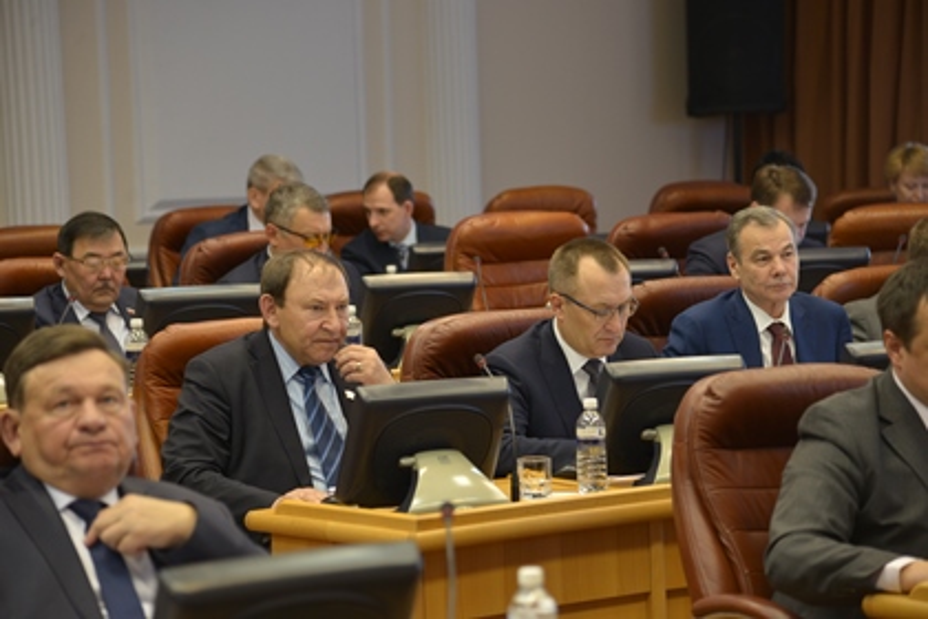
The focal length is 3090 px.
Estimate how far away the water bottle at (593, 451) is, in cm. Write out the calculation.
Edge pixels: (592, 397), (591, 492)
Actual size ≈ 21.2 cm
Size in the image = √((592 − 591)² + (492 − 397)²) = 95 px
Depth = focal length × actual size / size in the image = 3090 × 21.2 / 95 = 689.6 cm
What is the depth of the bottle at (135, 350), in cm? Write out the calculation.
Edge pixels: (140, 317), (132, 385)
Actual size ≈ 18.6 cm
Size in the image = √((140 − 132)² + (385 − 317)²) = 68 px
Depth = focal length × actual size / size in the image = 3090 × 18.6 / 68 = 845.2 cm
